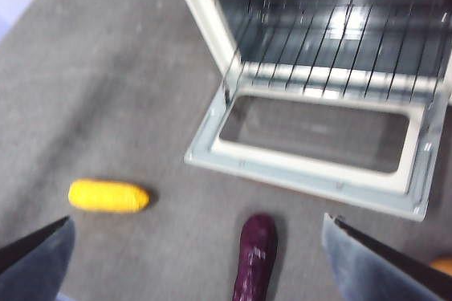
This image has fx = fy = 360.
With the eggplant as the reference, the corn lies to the left in the picture.
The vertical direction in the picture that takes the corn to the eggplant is down.
